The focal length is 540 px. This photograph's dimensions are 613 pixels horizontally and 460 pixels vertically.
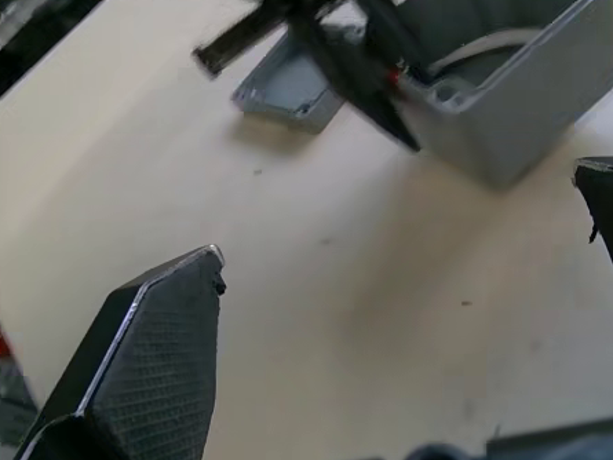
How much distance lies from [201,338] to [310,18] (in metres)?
0.156

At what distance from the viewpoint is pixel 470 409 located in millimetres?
177

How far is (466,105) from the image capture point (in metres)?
0.183

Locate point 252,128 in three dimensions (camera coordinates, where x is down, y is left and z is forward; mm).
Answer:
(-66, 34, 351)

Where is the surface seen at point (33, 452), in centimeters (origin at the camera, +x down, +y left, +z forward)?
(2.5, 3.1, 6.5)

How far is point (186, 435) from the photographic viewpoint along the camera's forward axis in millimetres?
84

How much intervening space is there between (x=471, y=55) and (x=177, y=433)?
0.224 metres

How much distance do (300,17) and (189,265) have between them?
0.144m

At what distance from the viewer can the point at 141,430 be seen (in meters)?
0.074

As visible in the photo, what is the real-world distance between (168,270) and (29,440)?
1.34 inches

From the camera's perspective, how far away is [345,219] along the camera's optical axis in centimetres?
26.0

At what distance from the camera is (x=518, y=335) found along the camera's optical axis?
181 millimetres

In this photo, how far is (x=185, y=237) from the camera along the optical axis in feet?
1.059

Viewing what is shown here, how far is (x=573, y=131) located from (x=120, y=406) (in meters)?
0.204

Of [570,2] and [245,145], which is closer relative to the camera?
[570,2]

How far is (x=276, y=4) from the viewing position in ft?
0.696

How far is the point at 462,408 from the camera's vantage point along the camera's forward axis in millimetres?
179

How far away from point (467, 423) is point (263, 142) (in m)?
0.213

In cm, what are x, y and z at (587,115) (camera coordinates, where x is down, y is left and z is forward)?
(-4.7, -11.6, 21.1)
